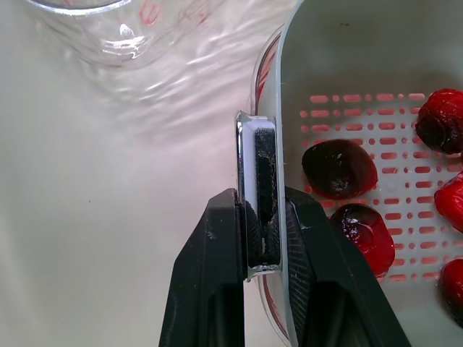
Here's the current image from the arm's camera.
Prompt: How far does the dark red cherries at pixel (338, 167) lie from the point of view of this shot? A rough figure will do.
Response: Approximately 13 centimetres

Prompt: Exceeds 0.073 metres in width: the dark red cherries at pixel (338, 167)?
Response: No

